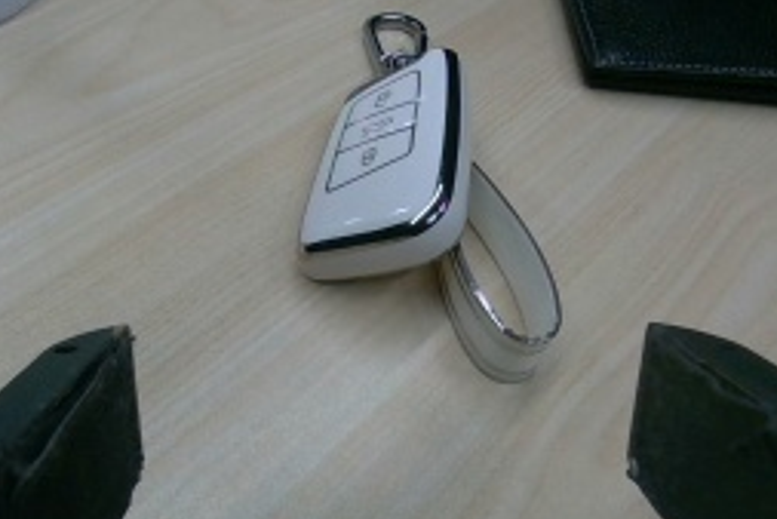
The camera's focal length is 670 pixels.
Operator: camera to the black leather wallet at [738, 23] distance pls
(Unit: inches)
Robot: The camera is 9.3 inches from the black leather wallet at [738, 23].
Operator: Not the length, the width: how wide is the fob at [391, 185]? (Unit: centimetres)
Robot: It's about 3.8 centimetres across.
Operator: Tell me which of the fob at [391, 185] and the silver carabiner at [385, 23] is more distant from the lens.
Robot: That's the silver carabiner.
